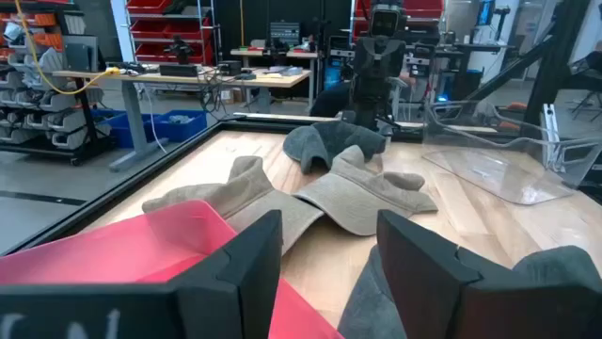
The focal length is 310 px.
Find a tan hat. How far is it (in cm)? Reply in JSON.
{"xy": [354, 192], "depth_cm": 41.3}
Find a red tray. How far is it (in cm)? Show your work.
Position in the image: (147, 29)
Edges: (131, 29), (165, 29)
Apparent span = 165 - 131 = 34 px
Physical span ~ 47.6 cm
Distance = focal length * physical span / apparent span = 310 * 47.6 / 34 = 434.0 cm
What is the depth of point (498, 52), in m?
3.181
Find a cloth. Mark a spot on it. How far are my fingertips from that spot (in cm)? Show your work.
Where the fingertips would meet: pixel (331, 226), depth ~ 11.0 cm
Cloth: pixel (316, 141), depth ~ 56.9 cm
Ahead = object depth - fingertip depth = 56.9 - 11.0 = 45.9 cm
Right of the fingertips ~ 1.4 cm
Down from the fingertips ~ -7.7 cm
Distance = sqrt(ahead**2 + right**2 + down**2) = sqrt(45.9**2 + 1.4**2 + (-7.7)**2) = 46.6 cm
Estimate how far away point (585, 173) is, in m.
0.498
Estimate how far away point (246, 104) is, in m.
4.051
